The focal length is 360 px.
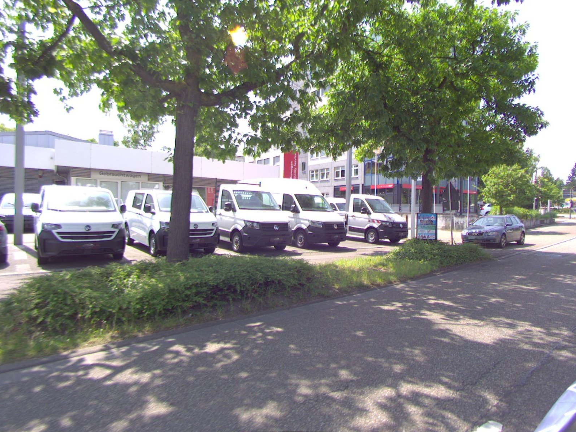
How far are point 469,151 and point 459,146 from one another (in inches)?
70.0

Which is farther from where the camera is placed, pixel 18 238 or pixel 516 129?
pixel 516 129

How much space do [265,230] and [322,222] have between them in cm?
274

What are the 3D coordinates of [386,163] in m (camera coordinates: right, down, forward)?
(3.12, -1.60, 11.21)

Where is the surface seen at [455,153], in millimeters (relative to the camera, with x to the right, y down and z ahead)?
(6806, -2432, 14399)

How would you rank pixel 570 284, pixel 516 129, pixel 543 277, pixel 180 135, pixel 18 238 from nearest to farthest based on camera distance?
pixel 180 135 → pixel 570 284 → pixel 543 277 → pixel 18 238 → pixel 516 129

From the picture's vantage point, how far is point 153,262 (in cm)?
697

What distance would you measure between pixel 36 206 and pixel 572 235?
28725 mm

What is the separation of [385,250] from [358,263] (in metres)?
4.68

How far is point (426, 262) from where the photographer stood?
386 inches

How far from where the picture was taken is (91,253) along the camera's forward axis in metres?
8.92

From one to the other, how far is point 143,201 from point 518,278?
1093 centimetres

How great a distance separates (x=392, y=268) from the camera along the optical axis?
9302mm

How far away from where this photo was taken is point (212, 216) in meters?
11.3

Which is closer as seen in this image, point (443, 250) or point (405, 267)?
point (405, 267)

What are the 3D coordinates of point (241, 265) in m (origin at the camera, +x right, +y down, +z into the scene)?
(-0.81, 0.82, 6.22)

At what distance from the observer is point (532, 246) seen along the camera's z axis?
16264 mm

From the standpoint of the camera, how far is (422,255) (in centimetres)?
1056

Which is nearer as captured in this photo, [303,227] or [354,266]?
[354,266]

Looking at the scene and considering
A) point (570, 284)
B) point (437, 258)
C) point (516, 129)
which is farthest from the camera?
point (516, 129)

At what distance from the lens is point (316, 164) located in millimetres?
55126

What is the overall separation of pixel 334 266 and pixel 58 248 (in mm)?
6753

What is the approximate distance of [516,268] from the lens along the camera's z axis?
9914 mm
